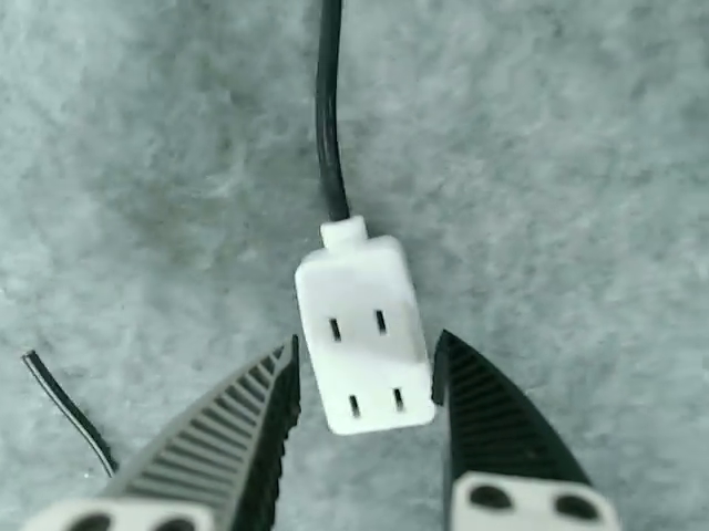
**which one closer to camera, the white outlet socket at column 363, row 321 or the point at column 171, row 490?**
point at column 171, row 490

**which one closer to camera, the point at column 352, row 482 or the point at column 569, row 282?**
point at column 569, row 282

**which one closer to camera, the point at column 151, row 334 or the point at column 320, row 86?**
point at column 320, row 86

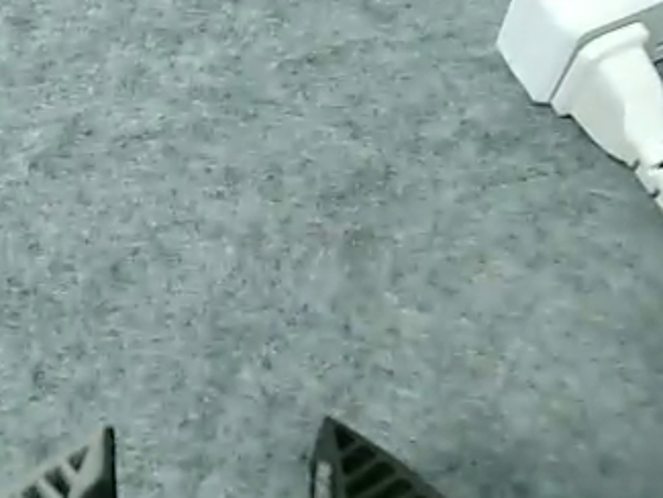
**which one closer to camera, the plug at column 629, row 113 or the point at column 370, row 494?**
point at column 370, row 494

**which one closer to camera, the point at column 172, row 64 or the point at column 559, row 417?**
point at column 559, row 417

